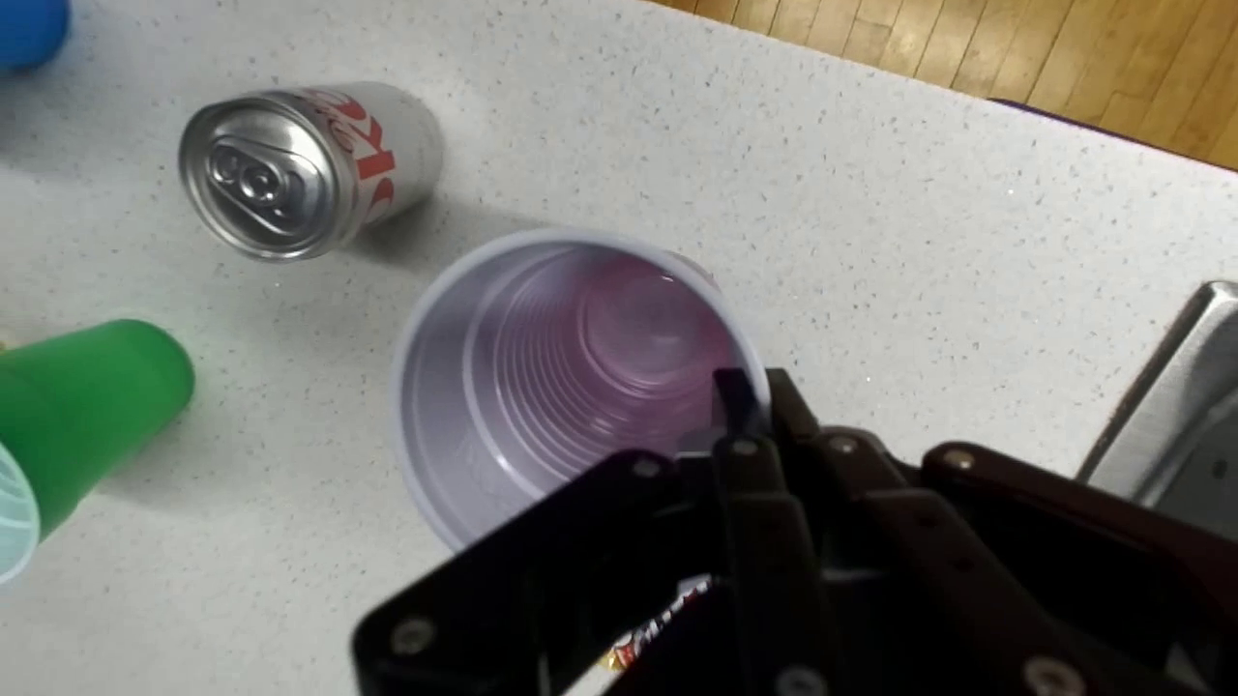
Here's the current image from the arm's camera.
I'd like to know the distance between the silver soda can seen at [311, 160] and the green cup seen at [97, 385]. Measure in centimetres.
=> 18.1cm
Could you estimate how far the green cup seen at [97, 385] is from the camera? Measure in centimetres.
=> 32.0cm
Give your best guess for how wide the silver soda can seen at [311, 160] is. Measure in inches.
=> 2.2in
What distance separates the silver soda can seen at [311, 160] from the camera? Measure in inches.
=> 9.0in
